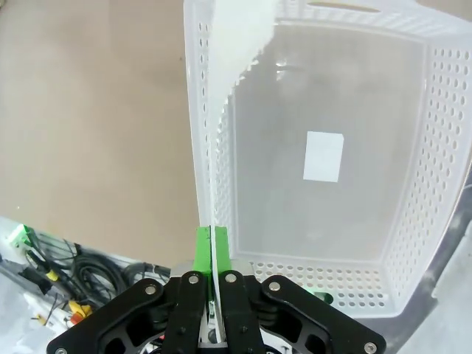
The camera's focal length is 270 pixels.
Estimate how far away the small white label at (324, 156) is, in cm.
26.2
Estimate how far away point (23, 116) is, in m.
0.304
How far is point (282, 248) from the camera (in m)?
0.307
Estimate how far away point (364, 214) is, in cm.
26.8
